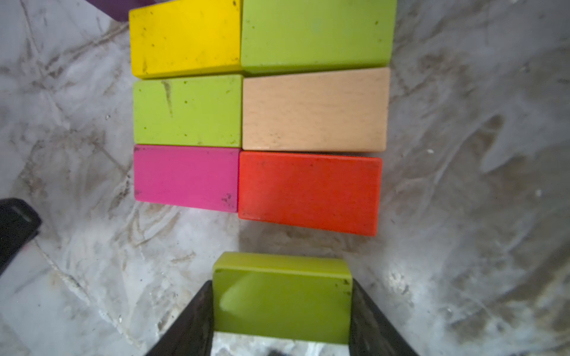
**Calculate the distance from the green brick at pixel column 282, row 311 to pixel column 274, row 194. Give it in cm. Tell me briefly.**
Best guess: 4.6 centimetres.

**Could you tell me how far apart pixel column 82, row 155 and pixel column 89, row 123 really are, in cm? Tell me briefly.**
About 2.1 centimetres apart.

**Find the distance between pixel column 291, row 287 and the camera. Give it in cm. Tell me briefly.**
The camera is 8.4 centimetres from pixel column 291, row 287.

**Find the distance between pixel column 309, row 215 and the camera. Give it in cm. Tell me briefly.**
Depth: 8.4 centimetres.

